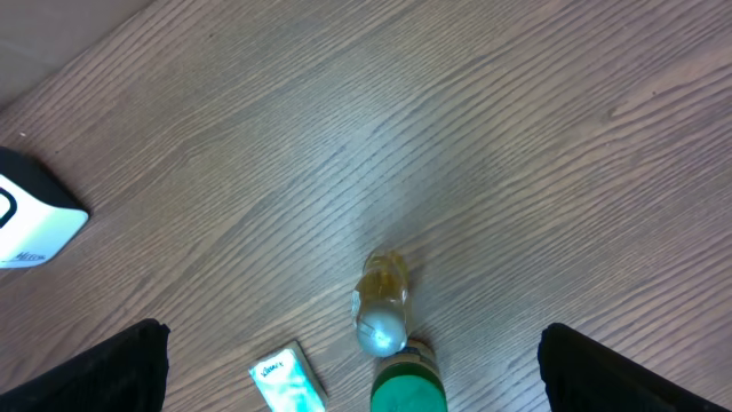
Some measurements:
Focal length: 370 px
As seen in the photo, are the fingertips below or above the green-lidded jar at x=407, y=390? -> Above.
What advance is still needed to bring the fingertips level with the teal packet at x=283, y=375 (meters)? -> 0.198m.
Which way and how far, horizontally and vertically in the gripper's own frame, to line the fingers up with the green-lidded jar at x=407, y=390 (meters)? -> Right 0.036m, down 0.198m.
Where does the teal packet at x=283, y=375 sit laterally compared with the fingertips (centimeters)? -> Left 8.3cm.
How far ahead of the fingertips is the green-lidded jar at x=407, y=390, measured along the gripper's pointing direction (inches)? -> 5.7in.
